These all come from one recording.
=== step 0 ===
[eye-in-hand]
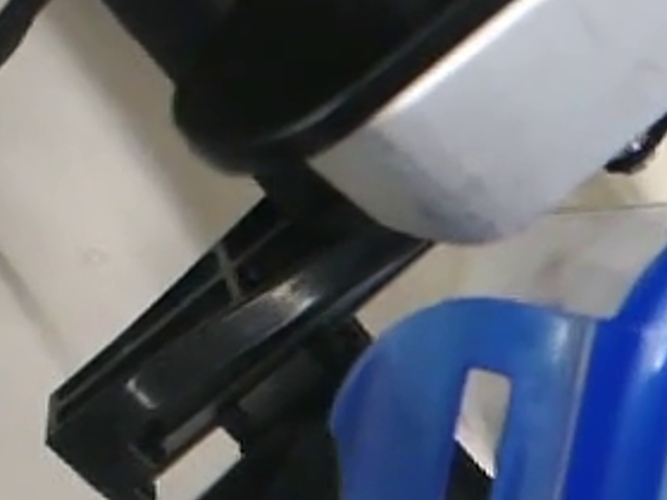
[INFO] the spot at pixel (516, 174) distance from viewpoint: 0.107 m
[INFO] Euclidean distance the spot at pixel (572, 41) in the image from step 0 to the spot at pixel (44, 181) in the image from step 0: 0.204 m
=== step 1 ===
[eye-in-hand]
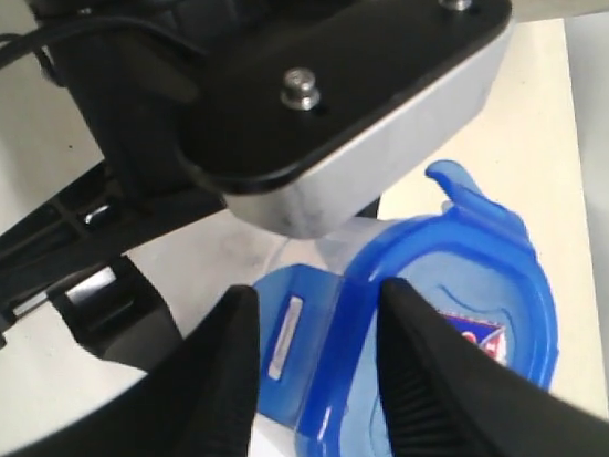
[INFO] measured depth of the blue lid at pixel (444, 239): 0.125 m
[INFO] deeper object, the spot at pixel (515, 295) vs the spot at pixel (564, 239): the spot at pixel (564, 239)
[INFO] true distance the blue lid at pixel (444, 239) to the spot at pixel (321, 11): 0.057 m
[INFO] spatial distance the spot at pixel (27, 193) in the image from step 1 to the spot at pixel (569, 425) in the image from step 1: 0.215 m
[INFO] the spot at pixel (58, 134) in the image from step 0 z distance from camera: 0.288 m
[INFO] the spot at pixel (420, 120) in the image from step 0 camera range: 0.101 m
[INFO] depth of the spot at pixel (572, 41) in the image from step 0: 0.103 m
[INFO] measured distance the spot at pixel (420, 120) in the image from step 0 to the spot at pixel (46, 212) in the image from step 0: 0.200 m
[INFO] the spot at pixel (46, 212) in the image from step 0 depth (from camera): 0.287 m
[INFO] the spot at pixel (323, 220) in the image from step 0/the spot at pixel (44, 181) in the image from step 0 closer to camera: the spot at pixel (323, 220) in the image from step 0
